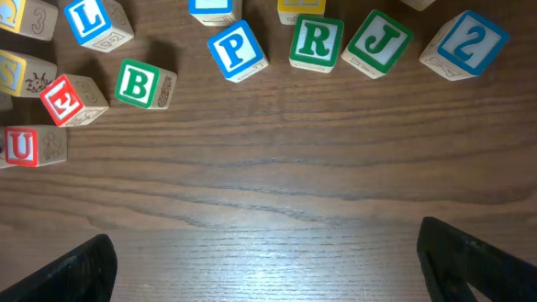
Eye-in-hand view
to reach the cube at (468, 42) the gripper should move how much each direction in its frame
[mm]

Looks like 125 millimeters right, 53 millimeters up and 113 millimeters forward.

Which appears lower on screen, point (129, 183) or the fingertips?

In the picture, the fingertips appear lower than point (129, 183).

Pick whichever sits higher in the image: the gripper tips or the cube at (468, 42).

The cube at (468, 42) is higher in the image.

